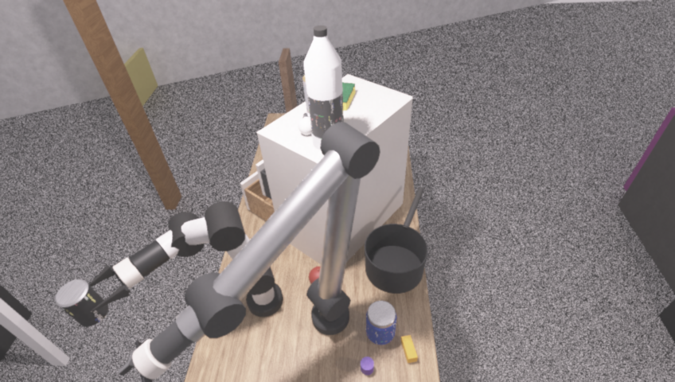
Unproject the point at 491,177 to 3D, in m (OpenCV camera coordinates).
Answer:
(1.059, -0.096, 2.748)

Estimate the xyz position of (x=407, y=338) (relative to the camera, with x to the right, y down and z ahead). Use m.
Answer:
(0.198, 0.420, 1.138)

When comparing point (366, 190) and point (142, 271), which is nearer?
point (142, 271)

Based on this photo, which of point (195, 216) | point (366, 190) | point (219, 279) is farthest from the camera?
point (366, 190)

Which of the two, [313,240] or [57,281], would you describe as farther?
[57,281]

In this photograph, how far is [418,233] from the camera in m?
1.307

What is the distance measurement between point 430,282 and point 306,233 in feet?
3.623

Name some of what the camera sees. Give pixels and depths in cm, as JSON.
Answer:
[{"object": "jar", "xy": [380, 322], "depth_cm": 108.9}, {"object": "bulb", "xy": [305, 124], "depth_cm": 109.2}, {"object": "cylinder", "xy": [367, 366], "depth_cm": 108.0}, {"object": "pot", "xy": [396, 255], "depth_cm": 138.1}]

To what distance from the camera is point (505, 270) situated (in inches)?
86.39

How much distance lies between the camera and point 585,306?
79.49 inches

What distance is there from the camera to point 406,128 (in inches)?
51.15

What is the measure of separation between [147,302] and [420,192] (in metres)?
1.628

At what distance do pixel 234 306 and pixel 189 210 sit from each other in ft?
6.670

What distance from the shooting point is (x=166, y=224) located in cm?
256.7

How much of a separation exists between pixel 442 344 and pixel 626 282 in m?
1.074

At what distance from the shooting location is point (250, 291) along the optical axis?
1.137m

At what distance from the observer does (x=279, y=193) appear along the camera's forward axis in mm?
1270

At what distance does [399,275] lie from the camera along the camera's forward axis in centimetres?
120.3
